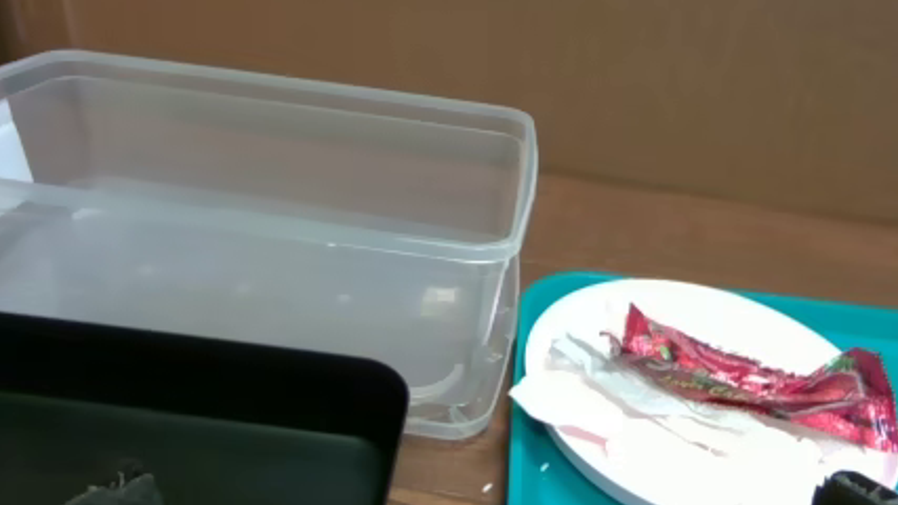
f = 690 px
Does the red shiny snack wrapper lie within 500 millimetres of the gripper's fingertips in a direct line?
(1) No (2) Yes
(2) Yes
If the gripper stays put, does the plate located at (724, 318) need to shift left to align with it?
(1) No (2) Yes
(2) Yes
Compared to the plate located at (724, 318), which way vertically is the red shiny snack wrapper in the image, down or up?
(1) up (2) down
(2) down
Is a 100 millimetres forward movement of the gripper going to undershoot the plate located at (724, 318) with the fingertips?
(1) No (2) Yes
(2) Yes
